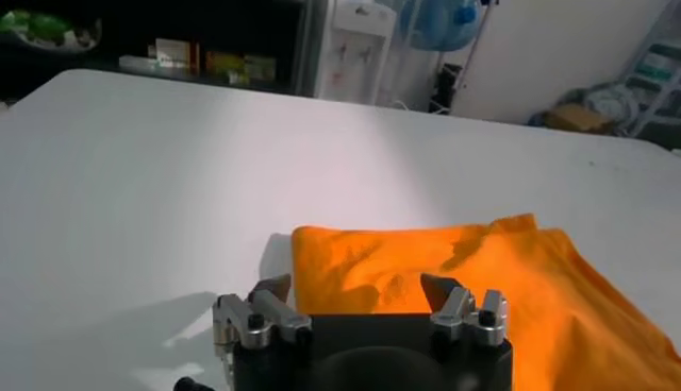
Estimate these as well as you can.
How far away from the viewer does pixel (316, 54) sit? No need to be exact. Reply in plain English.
Pixel (316, 54) is at a depth of 1.5m.

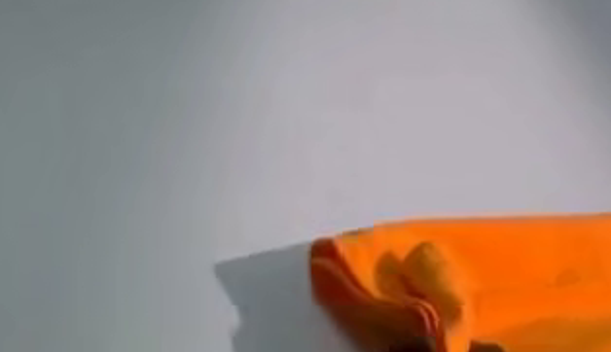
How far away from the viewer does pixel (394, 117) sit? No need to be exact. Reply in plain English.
Pixel (394, 117) is at a depth of 0.3m.

